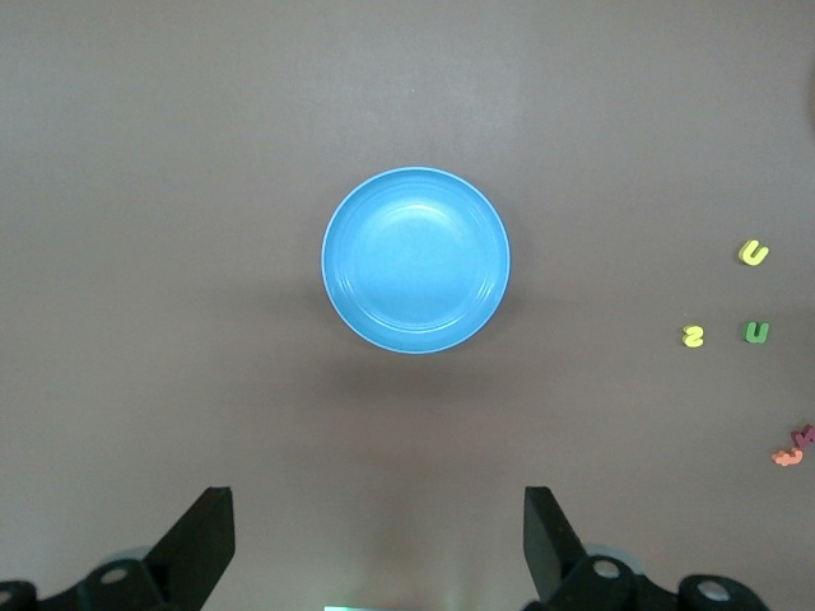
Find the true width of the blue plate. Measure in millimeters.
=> Approx. 196 mm.
